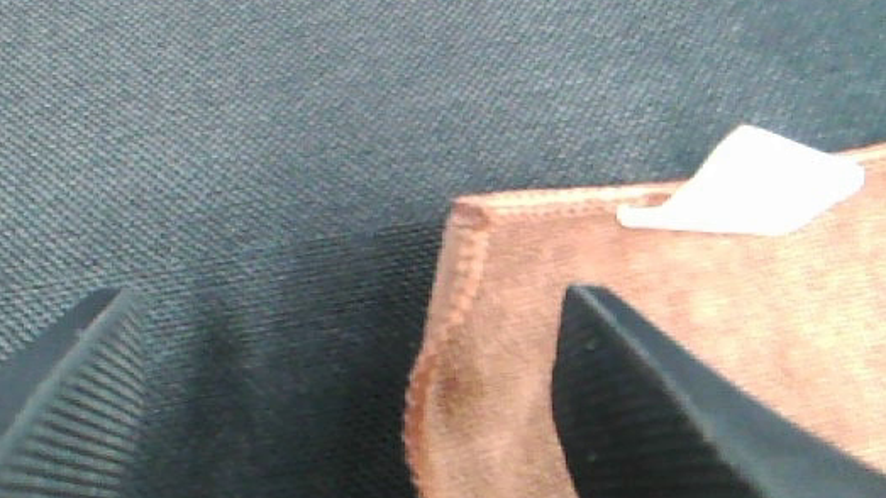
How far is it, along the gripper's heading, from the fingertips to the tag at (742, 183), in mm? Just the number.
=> 56
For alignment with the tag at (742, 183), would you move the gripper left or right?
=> right
